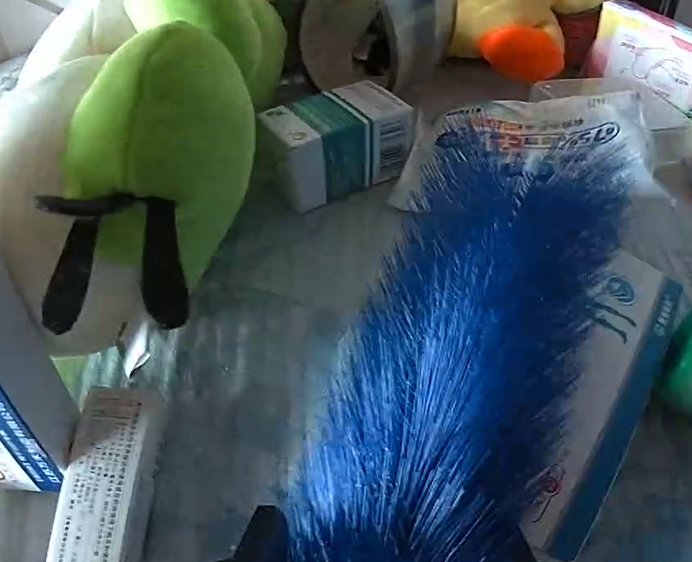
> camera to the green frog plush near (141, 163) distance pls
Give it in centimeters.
11.5cm
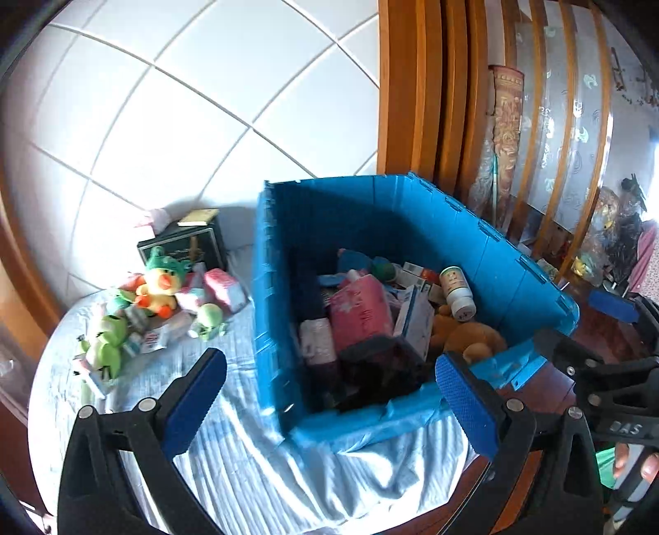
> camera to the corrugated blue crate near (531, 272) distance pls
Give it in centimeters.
27.9cm
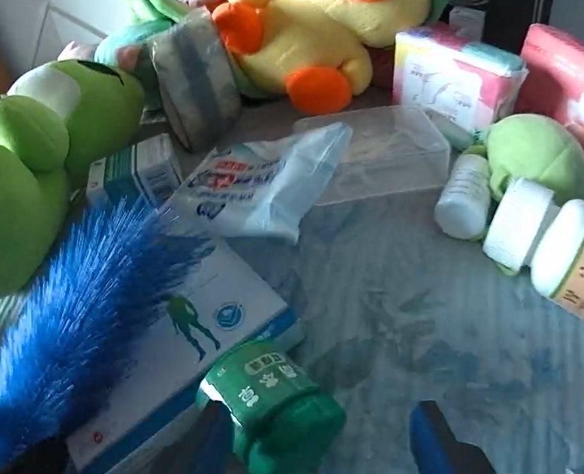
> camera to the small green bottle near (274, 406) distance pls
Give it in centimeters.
11.5cm
